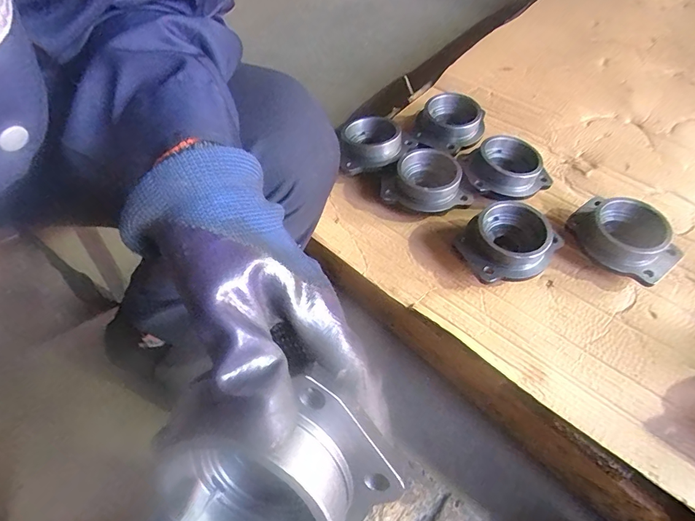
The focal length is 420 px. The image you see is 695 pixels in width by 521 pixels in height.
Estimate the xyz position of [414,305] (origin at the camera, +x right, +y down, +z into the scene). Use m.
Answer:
(0.079, 0.053, 0.492)

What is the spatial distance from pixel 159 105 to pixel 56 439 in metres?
0.559

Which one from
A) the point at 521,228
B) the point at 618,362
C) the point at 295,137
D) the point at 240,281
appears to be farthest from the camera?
the point at 521,228

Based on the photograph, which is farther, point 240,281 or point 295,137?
point 295,137

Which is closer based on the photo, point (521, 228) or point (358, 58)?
point (521, 228)

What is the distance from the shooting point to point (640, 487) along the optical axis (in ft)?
1.299

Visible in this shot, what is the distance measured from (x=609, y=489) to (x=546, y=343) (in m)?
0.157

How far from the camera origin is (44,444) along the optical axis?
1.813ft

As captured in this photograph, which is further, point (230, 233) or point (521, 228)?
point (521, 228)

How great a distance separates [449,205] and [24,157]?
462 millimetres

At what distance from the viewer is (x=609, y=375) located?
1.454ft

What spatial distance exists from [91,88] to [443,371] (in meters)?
0.476

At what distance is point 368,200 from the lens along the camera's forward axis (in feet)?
1.927

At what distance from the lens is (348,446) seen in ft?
0.579

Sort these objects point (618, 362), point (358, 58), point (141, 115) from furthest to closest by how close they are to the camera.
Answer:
1. point (358, 58)
2. point (618, 362)
3. point (141, 115)

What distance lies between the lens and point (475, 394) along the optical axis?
51.8 cm

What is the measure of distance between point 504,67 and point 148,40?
69.3 centimetres

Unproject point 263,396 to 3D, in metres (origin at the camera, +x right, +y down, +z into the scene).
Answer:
(-0.031, 0.050, 0.153)

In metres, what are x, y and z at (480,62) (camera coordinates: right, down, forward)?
(0.255, -0.379, 0.797)

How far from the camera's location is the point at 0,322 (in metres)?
0.585

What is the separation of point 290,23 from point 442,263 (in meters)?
1.359

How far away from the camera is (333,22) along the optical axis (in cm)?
132.2

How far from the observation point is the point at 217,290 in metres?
0.157
